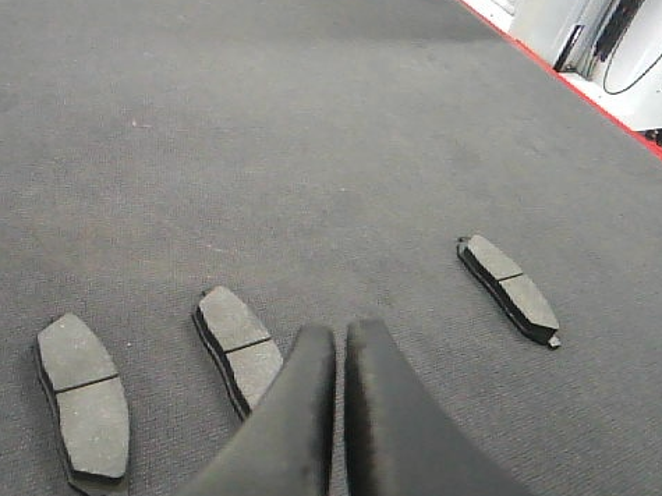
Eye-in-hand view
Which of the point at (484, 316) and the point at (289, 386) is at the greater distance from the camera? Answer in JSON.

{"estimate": "point at (484, 316)"}

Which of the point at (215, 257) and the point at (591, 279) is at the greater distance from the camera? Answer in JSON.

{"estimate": "point at (591, 279)"}

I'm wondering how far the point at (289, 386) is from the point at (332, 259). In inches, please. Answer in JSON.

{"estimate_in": 16.1}

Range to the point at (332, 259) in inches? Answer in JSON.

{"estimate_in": 20.1}

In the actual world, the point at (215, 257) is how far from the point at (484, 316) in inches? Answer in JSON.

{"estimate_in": 8.0}

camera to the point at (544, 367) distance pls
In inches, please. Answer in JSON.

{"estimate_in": 19.6}

